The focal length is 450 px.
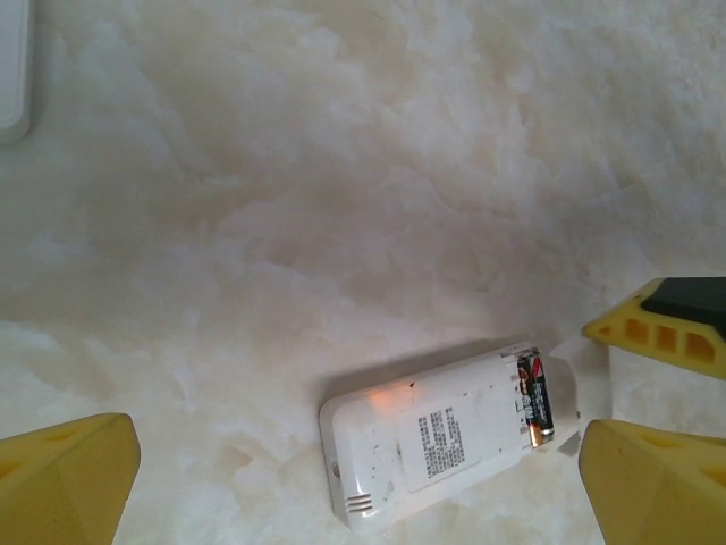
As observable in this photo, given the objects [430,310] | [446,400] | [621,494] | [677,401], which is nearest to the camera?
[621,494]

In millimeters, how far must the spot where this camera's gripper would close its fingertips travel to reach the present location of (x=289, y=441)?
95

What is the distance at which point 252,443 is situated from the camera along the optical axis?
6.79 inches

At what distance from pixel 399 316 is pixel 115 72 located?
0.153 metres

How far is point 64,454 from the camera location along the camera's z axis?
72 millimetres

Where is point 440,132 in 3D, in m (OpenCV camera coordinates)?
(0.045, -0.076, 0.236)

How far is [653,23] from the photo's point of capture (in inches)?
13.86

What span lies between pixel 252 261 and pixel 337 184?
0.177ft

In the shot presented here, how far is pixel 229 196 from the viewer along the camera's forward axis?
18.0 cm

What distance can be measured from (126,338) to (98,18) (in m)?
0.120

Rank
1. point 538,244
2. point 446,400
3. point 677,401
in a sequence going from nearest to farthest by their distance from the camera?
point 446,400, point 538,244, point 677,401

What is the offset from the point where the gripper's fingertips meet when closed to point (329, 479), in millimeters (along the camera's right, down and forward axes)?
(-11, 49, 88)

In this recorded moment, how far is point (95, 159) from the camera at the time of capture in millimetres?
159

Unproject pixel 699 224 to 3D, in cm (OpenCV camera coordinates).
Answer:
(27.1, -4.1, 34.8)

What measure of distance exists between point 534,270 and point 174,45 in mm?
212

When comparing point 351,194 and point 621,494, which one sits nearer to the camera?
point 621,494

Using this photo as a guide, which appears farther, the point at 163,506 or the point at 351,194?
the point at 351,194

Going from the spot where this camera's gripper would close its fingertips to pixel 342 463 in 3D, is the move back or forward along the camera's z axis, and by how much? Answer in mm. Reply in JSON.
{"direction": "forward", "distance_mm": 81}

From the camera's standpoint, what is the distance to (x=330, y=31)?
0.695 feet

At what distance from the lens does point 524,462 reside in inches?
9.24

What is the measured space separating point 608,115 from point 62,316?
13.49 inches

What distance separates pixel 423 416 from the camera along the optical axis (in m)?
0.189

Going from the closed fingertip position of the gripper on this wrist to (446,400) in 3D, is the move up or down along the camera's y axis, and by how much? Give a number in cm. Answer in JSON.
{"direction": "down", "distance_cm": 2.0}

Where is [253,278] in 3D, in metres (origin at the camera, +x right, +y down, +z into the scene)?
(-0.041, 0.001, 0.181)

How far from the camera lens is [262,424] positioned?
0.575 ft

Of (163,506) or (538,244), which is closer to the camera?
(163,506)

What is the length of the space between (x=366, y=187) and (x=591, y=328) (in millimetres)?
124
